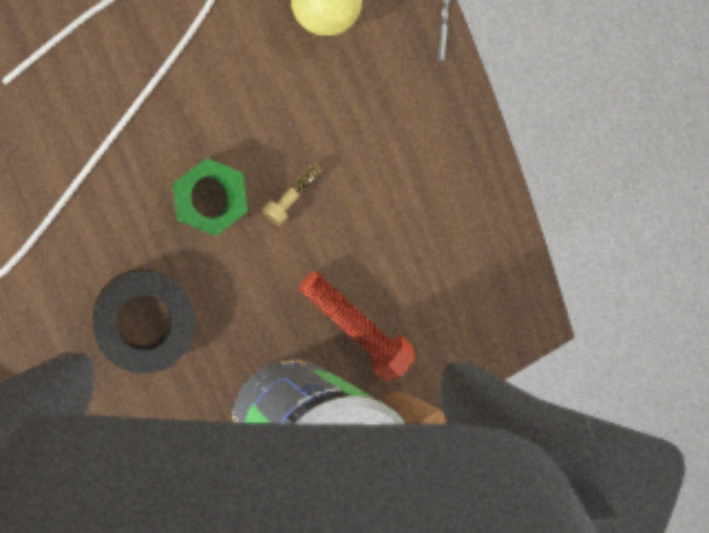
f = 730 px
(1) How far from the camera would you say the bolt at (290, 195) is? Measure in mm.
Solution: around 431 mm
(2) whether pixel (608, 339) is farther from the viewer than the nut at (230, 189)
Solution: yes
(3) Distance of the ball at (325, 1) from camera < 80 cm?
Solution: yes
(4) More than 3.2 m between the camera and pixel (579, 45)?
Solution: no
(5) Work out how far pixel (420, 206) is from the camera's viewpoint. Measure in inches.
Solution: around 18.7 in
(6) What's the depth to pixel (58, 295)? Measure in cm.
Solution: around 39.6 cm
